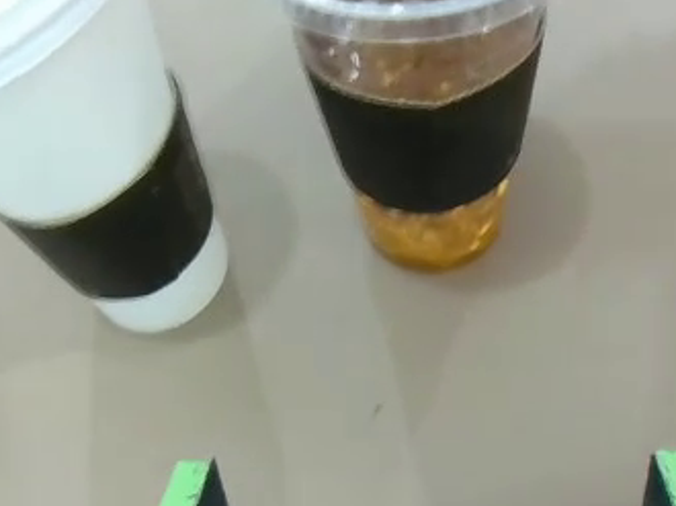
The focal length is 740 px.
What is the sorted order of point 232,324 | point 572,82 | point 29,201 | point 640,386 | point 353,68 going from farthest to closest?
1. point 572,82
2. point 232,324
3. point 640,386
4. point 29,201
5. point 353,68

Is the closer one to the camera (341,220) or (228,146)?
(341,220)

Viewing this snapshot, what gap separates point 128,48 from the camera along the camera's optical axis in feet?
0.640

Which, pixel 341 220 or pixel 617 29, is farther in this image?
pixel 617 29

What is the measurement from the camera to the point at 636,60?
13.18 inches

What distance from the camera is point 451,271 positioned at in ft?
0.953

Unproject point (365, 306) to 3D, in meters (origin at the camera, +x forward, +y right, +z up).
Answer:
(0.289, 0.011, -0.021)

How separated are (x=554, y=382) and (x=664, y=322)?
5.0 cm

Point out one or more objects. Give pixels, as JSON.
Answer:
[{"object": "clear cup", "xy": [414, 62]}]

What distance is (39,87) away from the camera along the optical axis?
17.4 cm

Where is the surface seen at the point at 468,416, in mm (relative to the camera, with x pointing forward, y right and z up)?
(258, 46, -59)

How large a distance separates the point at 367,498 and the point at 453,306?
0.081m

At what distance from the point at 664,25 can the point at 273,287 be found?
0.780 feet

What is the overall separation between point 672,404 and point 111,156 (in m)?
0.208

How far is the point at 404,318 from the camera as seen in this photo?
11.16 inches

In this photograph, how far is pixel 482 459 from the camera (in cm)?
24.9

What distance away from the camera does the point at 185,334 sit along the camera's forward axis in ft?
0.973

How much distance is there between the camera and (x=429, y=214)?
25.0cm
